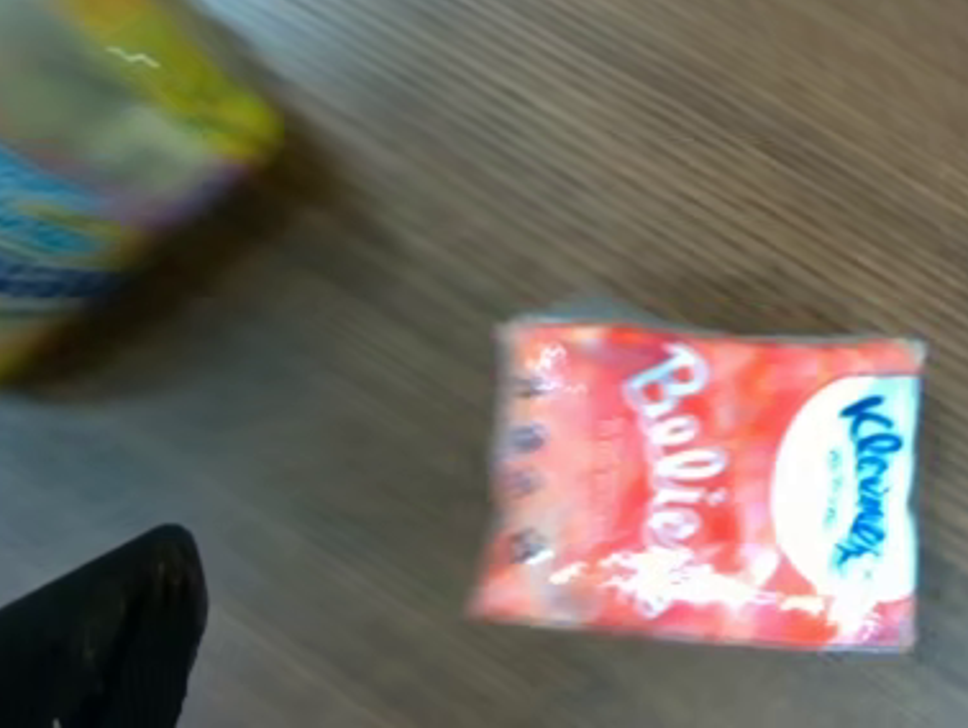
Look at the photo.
- the yellow container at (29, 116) separation from fingertips (m): 0.105
- the packet at (705, 449) lateral side vs the fingertips: right
- the packet at (705, 449) offset from the jaw tips along pointing direction (m): 0.037
